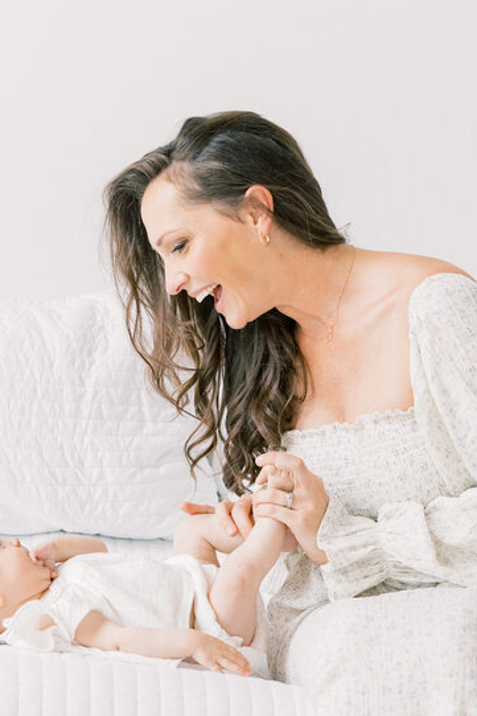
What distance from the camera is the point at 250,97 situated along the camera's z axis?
254 centimetres

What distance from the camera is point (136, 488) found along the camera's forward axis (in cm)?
226

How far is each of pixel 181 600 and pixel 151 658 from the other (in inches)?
5.9

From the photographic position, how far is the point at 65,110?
2.48 m

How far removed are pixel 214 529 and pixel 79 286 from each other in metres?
0.79

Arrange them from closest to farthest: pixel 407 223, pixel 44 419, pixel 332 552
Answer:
pixel 332 552
pixel 44 419
pixel 407 223

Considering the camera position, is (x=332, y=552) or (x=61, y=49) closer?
(x=332, y=552)

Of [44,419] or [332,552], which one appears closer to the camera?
[332,552]

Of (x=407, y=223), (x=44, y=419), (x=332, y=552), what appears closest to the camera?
(x=332, y=552)

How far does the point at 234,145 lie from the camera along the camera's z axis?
6.04 ft

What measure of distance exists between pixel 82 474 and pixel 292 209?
630 mm

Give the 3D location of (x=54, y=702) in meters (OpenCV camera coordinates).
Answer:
(-0.20, 0.38, 1.44)

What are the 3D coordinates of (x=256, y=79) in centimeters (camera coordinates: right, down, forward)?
(3, -51, 254)

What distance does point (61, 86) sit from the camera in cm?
247

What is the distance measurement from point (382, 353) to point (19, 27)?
1014mm

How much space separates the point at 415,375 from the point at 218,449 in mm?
638

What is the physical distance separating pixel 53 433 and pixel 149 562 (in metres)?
0.49

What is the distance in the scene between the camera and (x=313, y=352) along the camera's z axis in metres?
1.95

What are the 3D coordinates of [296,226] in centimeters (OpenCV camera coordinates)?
(8, -18, 188)

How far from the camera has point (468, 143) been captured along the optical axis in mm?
2639

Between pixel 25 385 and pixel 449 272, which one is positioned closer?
pixel 449 272

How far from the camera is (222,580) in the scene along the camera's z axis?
5.67 ft

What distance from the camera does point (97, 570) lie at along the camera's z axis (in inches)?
69.6
